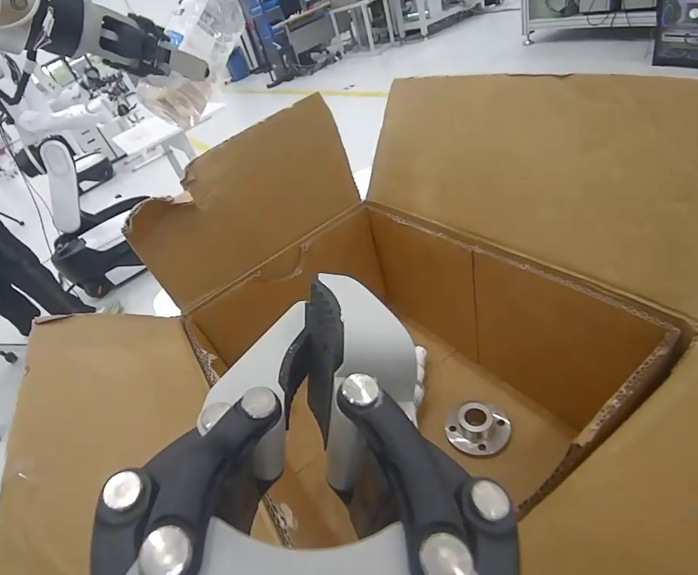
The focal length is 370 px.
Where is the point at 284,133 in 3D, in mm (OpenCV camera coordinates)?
(-64, -146, 355)

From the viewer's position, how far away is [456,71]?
3180mm

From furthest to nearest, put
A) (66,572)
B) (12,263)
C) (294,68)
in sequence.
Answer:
(294,68)
(12,263)
(66,572)

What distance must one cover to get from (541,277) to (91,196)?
170.17 inches

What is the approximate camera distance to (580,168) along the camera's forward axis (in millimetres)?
242

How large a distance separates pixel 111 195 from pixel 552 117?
4008mm

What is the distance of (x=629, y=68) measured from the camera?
7.654 feet

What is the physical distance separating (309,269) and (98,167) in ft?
13.864

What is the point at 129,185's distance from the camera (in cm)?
349.1

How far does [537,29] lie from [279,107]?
254.3 cm

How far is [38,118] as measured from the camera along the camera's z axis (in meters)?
1.564

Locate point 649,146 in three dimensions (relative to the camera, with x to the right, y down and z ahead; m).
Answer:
(0.165, -0.078, 0.212)

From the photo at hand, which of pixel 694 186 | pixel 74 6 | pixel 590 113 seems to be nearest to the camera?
pixel 694 186

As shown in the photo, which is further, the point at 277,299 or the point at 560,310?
the point at 277,299

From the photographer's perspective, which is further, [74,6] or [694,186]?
[74,6]

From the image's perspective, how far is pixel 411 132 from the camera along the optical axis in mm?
353

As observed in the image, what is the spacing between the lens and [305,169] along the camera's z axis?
37.3 cm

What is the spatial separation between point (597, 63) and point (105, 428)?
3.293m

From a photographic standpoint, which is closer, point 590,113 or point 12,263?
point 590,113

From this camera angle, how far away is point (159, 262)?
1.046 ft

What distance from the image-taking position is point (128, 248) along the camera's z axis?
202.6cm

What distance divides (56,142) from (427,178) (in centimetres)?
218.1

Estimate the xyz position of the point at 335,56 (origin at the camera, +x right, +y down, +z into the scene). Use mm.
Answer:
(-220, -3089, 5032)
